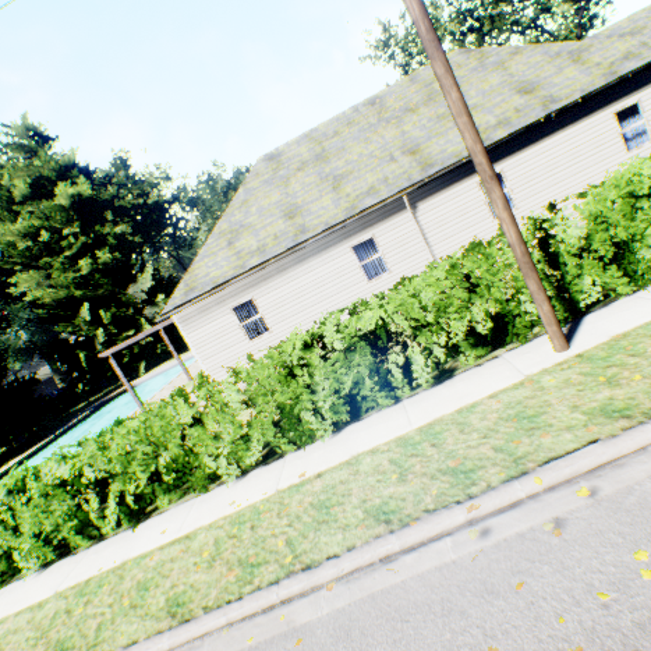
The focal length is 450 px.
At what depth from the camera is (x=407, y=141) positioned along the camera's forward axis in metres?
16.8

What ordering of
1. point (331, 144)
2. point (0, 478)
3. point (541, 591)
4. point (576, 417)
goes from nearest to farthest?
point (541, 591), point (576, 417), point (331, 144), point (0, 478)

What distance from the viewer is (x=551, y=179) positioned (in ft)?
50.1

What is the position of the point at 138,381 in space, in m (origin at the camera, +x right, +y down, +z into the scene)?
(-15.50, 4.61, 38.05)

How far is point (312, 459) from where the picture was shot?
7.14 m

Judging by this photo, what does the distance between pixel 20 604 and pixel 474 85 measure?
2012 centimetres

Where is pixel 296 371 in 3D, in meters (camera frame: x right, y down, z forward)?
(-0.47, 0.76, 7.51)

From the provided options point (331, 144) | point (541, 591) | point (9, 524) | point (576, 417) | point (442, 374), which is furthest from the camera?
point (331, 144)

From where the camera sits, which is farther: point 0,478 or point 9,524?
point 0,478

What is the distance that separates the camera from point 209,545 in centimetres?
622

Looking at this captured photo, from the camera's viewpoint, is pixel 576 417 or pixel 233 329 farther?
pixel 233 329

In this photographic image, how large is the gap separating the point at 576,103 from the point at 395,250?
24.9ft

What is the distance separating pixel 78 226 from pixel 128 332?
10.2m

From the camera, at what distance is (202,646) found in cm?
464

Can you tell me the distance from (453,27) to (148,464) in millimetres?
46265

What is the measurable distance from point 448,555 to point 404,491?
1.07 metres

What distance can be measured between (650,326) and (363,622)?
16.6ft

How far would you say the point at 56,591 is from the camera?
7.34 metres

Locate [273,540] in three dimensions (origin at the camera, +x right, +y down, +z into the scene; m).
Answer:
(-0.62, 2.63, 5.55)

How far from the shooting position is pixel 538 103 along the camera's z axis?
49.4 ft

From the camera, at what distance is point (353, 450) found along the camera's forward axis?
670cm

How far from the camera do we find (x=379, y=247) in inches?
633

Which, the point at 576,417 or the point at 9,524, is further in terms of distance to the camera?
the point at 9,524
